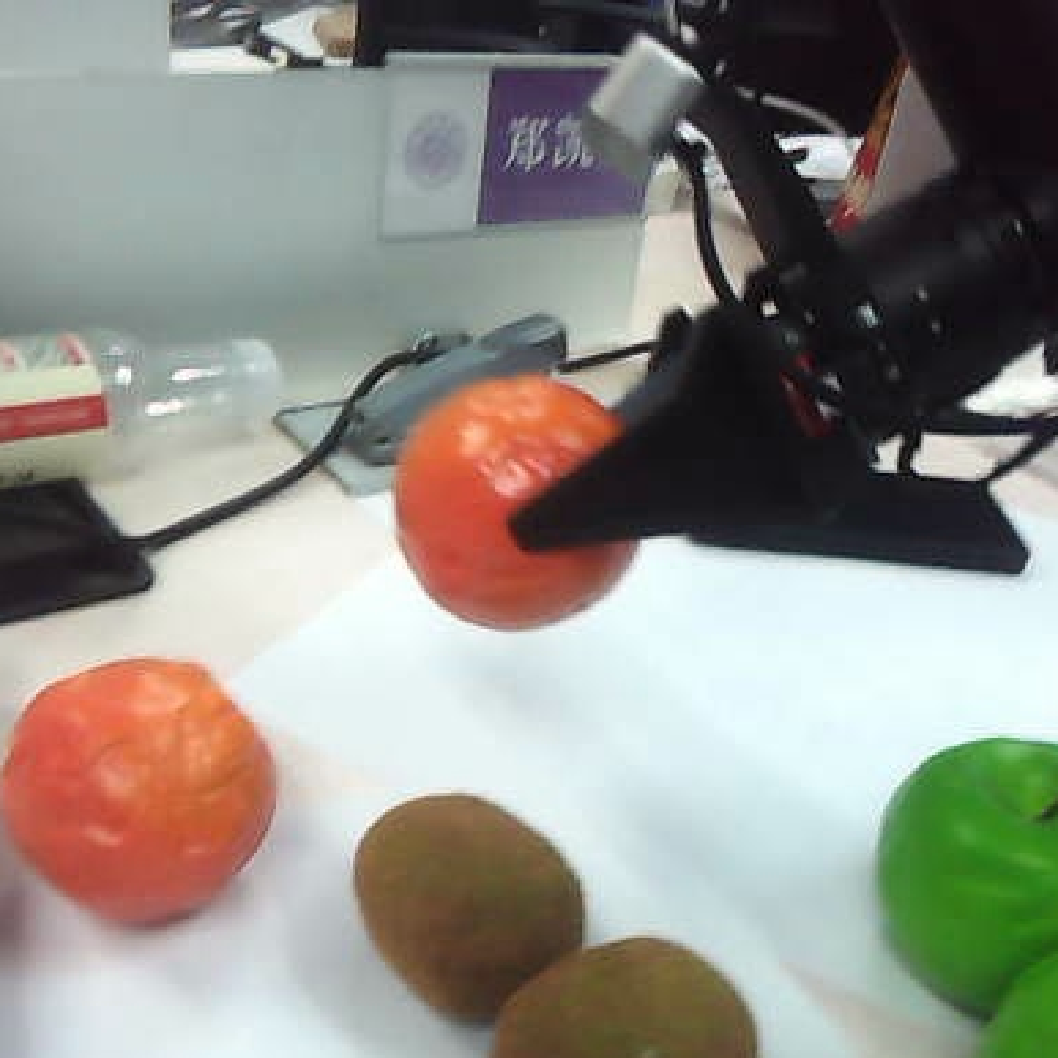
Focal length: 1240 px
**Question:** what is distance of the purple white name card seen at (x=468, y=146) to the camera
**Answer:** Approx. 64.3 centimeters.

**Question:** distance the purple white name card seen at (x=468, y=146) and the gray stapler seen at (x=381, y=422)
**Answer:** Approx. 15.9 centimeters.

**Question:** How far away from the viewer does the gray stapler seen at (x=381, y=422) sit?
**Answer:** Approx. 60.7 centimeters.

